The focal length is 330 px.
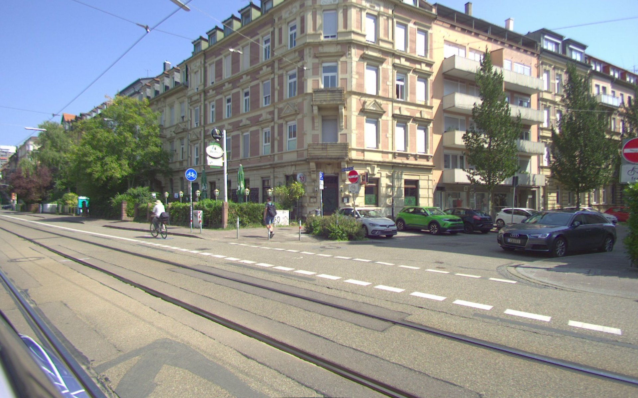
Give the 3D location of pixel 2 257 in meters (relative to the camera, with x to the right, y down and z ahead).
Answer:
(-9.09, 1.69, 9.69)

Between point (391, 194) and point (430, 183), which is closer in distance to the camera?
point (391, 194)

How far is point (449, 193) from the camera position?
2707 centimetres

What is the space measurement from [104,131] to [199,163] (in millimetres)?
8474

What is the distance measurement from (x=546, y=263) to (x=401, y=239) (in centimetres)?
724

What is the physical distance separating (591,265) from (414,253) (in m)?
4.42

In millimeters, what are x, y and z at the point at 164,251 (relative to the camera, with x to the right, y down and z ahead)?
(-4909, 1720, 10862)

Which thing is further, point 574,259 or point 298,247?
point 298,247

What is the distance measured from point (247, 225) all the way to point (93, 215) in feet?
81.6

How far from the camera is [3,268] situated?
791 cm

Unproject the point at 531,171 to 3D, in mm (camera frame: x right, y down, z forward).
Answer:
(20162, -2376, 30780)

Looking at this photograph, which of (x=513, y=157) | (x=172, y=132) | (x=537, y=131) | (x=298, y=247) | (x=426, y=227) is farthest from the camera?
(x=172, y=132)

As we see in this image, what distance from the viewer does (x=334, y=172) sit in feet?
72.1

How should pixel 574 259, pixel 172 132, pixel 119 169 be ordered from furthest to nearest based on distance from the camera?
pixel 172 132
pixel 119 169
pixel 574 259

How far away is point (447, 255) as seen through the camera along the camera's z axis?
33.7 ft

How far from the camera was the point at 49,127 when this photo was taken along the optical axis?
160ft

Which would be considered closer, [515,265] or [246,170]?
[515,265]

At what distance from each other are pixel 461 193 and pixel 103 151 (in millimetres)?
30944

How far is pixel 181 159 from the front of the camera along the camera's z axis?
35.1 m

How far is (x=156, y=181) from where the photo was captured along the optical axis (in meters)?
38.3

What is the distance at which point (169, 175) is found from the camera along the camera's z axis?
33767 mm

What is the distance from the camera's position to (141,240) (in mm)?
14258

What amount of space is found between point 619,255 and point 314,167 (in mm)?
15031
